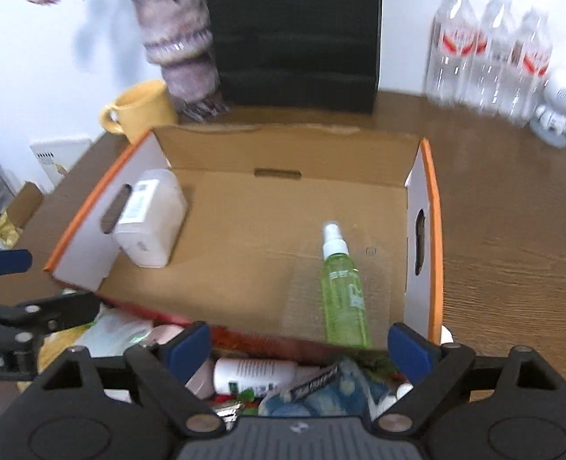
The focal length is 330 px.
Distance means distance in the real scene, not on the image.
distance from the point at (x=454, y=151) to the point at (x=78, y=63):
895 mm
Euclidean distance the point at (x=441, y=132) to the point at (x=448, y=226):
194 mm
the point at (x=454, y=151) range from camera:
407 mm
